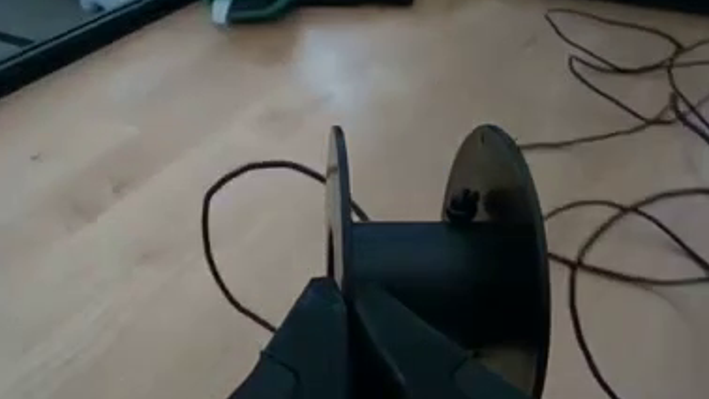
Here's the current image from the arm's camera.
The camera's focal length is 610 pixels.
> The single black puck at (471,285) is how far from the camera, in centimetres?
12.6
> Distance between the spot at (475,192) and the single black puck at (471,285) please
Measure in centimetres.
3.2
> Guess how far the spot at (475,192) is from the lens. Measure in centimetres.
15.2
